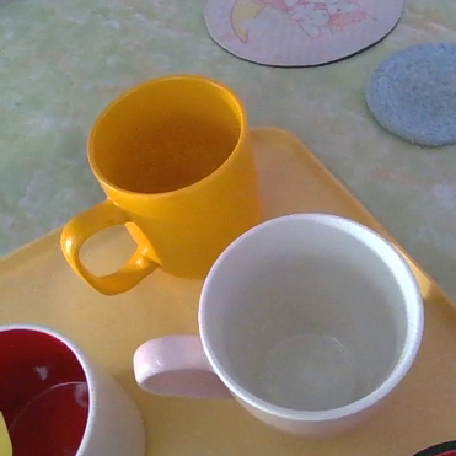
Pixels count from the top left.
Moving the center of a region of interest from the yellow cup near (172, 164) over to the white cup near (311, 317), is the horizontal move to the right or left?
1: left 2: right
2
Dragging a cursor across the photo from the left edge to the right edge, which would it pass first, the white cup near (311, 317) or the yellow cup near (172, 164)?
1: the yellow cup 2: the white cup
1
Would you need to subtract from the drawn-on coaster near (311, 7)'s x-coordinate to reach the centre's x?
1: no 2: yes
2
